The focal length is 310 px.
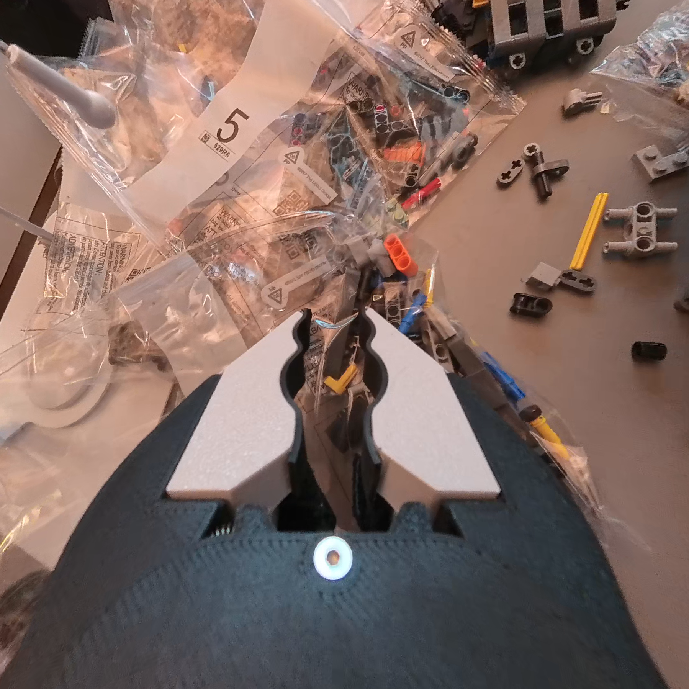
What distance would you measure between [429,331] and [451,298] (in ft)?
0.098

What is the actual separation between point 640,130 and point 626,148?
0.034ft

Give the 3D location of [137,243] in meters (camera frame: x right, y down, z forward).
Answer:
(-0.132, -0.064, 0.193)

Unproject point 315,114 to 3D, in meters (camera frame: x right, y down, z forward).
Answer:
(-0.016, -0.124, 0.167)

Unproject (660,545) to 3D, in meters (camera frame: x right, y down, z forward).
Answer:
(0.121, 0.077, 0.122)

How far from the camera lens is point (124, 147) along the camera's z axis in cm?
17.6

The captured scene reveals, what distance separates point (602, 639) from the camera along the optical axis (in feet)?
0.148

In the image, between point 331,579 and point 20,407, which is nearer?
point 331,579

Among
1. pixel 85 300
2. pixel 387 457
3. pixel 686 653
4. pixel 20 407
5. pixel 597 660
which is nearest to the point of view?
pixel 597 660

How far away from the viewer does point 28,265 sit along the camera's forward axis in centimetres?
23.2

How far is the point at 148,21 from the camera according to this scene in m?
0.207

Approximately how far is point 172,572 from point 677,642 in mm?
178

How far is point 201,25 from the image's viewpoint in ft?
0.652

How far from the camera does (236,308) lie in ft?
0.518

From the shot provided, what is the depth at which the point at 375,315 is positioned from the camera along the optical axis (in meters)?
0.126

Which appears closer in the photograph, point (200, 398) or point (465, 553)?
point (465, 553)

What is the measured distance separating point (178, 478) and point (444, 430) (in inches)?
2.40

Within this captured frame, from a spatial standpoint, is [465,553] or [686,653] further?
[686,653]

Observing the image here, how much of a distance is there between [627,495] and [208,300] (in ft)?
0.667

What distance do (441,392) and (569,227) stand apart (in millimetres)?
124

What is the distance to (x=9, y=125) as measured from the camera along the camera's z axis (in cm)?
28.0

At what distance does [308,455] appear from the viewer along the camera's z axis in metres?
0.152

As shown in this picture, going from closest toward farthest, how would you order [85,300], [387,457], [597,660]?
[597,660] < [387,457] < [85,300]
